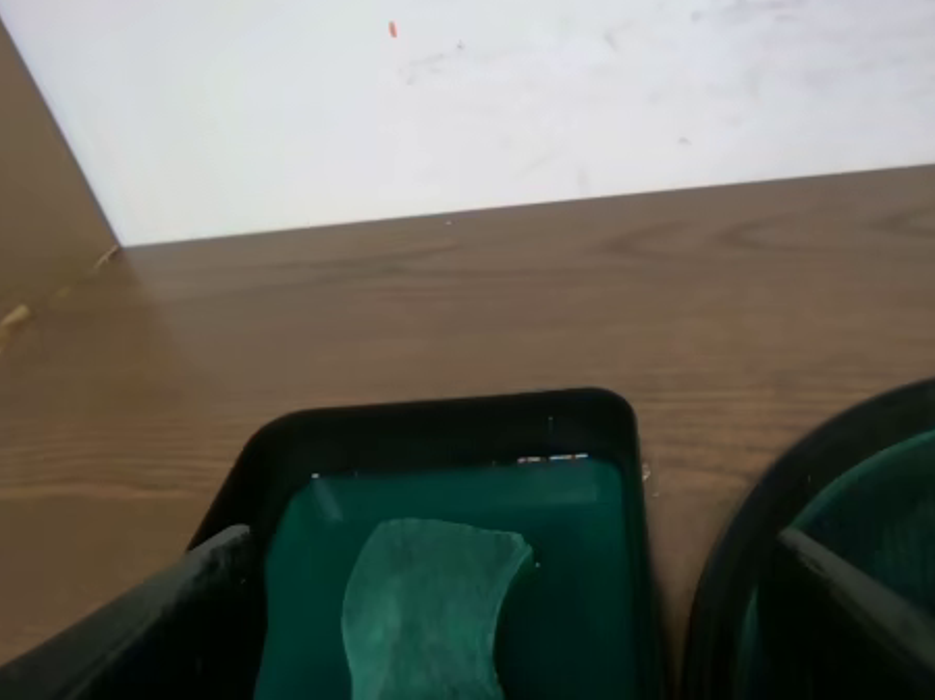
1. Which way and how far, horizontally and vertically, to line the fingers up with the teal cloth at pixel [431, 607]?
Left: 3.0 cm, down: 12.9 cm
